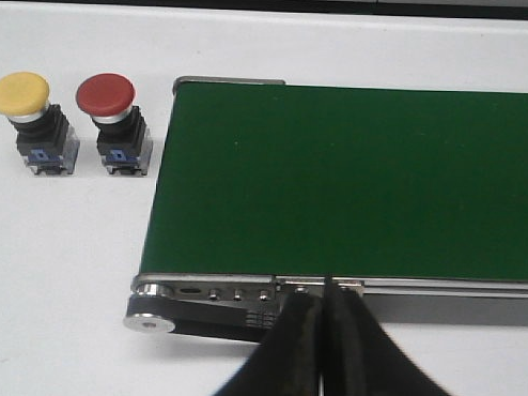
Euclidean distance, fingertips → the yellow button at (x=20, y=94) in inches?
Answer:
13.1 inches
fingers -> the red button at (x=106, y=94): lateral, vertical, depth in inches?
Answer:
5.6 inches left, 0.7 inches up, 10.6 inches forward
